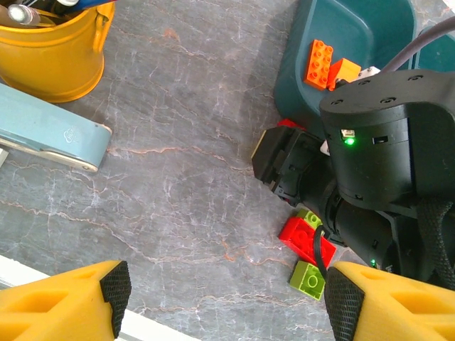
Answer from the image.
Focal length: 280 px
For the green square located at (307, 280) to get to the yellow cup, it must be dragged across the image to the left.
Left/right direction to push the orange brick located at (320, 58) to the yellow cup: left.
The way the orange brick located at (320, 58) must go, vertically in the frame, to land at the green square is down.
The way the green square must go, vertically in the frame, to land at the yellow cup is up.
